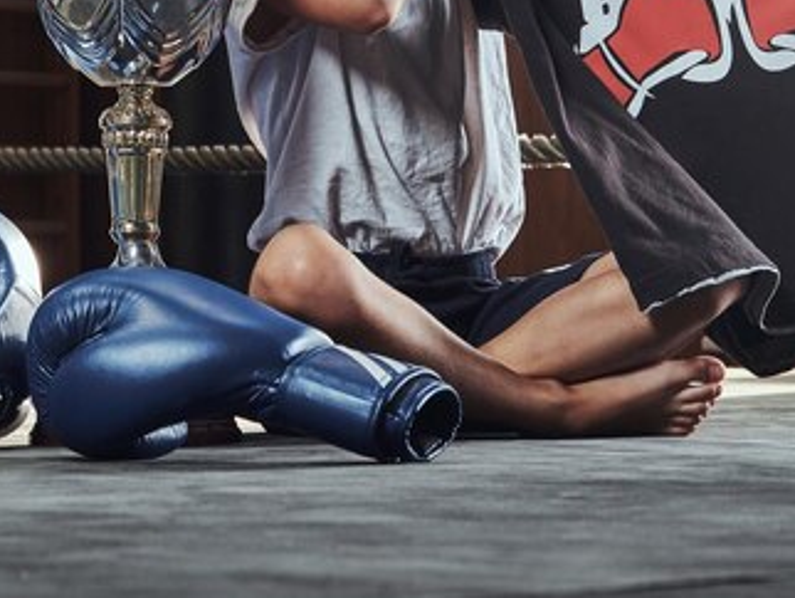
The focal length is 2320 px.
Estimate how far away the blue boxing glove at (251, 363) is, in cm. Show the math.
Endpoints: (29, 387), (455, 390)
Physical size ≈ 24.1 cm
Size in pixels = √((455 − 29)² + (390 − 387)²) = 426 px
Depth = focal length × physical size / size in pixels = 2320 × 24.1 / 426 = 131.2 cm
